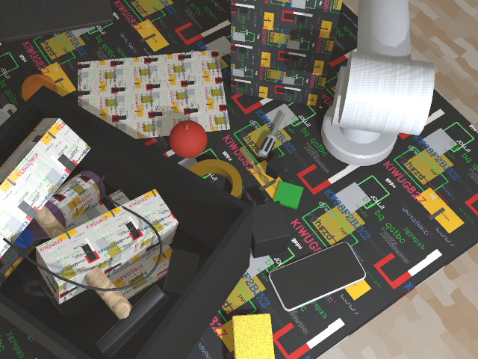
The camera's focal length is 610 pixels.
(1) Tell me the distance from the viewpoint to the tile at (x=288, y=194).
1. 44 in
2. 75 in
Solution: 1
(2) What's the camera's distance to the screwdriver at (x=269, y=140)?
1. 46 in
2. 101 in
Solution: 1
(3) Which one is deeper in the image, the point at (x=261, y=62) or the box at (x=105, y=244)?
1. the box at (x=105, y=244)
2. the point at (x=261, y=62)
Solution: 2
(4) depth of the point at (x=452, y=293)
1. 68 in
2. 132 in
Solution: 1
